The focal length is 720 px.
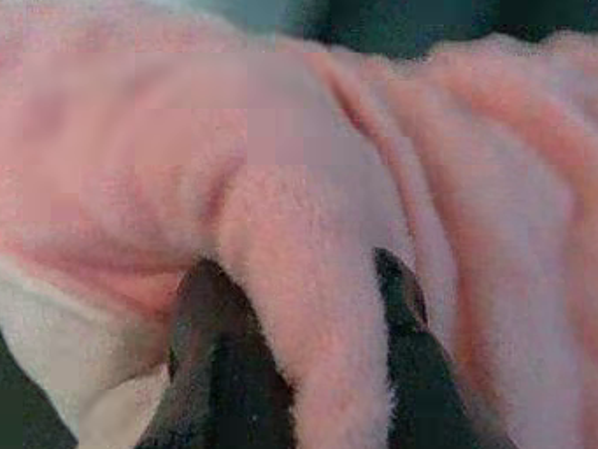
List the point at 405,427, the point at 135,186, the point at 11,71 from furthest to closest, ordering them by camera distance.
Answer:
the point at 11,71 > the point at 135,186 > the point at 405,427

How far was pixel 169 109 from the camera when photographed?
92 millimetres

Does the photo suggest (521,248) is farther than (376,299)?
Yes

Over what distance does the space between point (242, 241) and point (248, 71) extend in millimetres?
30

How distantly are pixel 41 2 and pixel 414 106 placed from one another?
2.72 inches

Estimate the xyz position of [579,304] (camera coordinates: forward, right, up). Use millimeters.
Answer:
(104, 40, -12)

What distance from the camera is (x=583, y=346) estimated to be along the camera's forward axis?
0.10m

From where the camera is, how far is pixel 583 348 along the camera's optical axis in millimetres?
99

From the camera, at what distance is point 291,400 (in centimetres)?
6.4

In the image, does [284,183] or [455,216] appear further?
[455,216]

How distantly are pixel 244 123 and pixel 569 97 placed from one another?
0.249 feet

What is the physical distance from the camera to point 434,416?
0.201 ft

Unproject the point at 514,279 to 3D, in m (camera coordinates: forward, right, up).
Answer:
(0.103, 0.030, -0.008)

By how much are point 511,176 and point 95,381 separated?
7.8 cm

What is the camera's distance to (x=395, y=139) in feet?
0.35

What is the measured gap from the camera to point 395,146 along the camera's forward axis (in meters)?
0.11

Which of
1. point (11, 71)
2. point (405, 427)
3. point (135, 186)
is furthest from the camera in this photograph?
point (11, 71)

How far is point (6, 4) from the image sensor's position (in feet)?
0.42

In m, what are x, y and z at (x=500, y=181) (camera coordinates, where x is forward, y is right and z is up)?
(0.115, 0.032, 0.007)

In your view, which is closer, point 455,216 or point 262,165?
point 262,165

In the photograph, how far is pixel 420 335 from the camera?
0.07m

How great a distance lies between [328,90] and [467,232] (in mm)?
30
